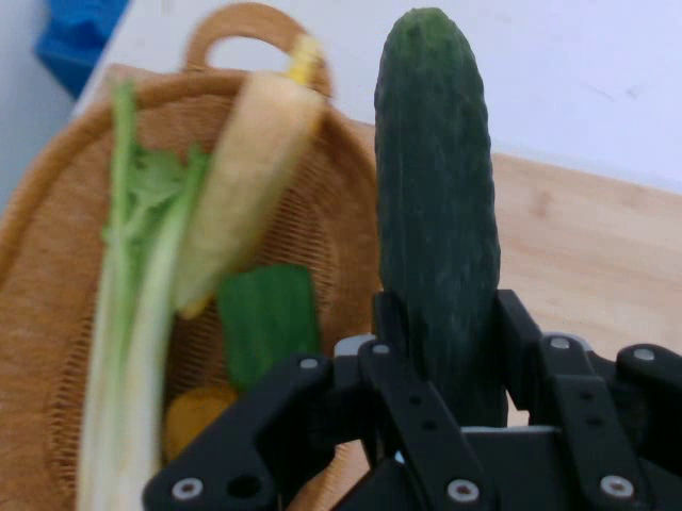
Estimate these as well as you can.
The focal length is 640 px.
The distance from the camera to the basket at column 48, row 319 exceeds that to the cucumber at column 436, row 202 by 279 millimetres.
Relative to the camera, the point at column 591, row 296 sits at a depth of 464 millimetres.
The distance from the camera to the point at column 231, row 355 comes out to 403 millimetres.
Relative to the camera, the point at column 57, row 419 sits at a depth of 452 millimetres.
The point at column 612, row 322 appears at a camera distance of 457 millimetres.
